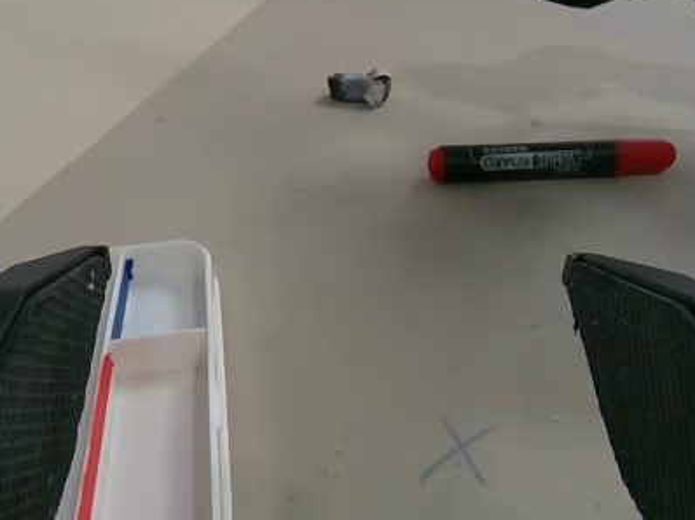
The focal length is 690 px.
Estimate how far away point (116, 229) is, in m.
0.348
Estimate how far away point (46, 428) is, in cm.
7.7
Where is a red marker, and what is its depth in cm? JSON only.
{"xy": [605, 157], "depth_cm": 34.9}
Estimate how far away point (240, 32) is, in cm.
62.9
